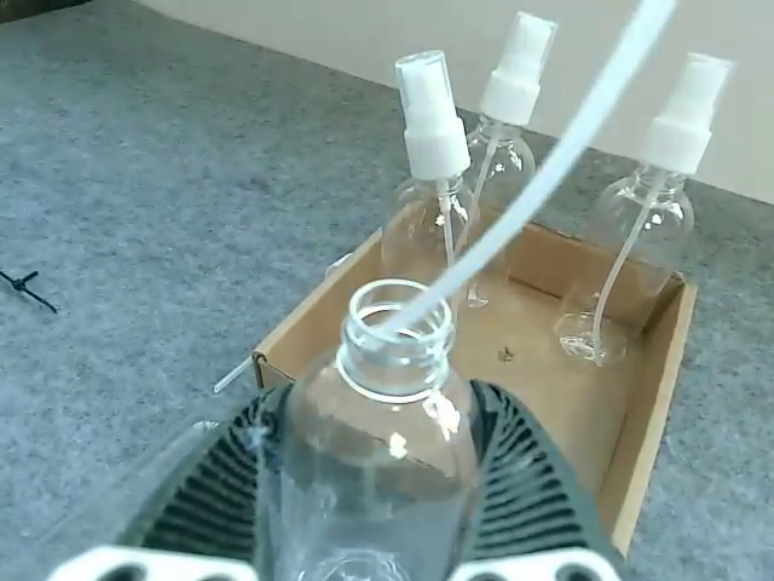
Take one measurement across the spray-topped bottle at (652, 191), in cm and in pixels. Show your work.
Actual size ≈ 14.9 cm
Edges: (587, 359), (706, 55)
Apparent size = sqrt((706 - 587)^2 + (359 - 55)^2) = 326 px
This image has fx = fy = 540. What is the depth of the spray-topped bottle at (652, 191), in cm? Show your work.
Depth = focal length * actual size / apparent size = 540 * 14.9 / 326 = 24.7 cm
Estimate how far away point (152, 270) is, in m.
0.315
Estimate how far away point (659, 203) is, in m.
0.224
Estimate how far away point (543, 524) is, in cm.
8.2
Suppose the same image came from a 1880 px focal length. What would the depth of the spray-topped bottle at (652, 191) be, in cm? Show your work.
Depth = focal length * actual size / apparent size = 1880 * 14.9 / 326 = 85.9 cm
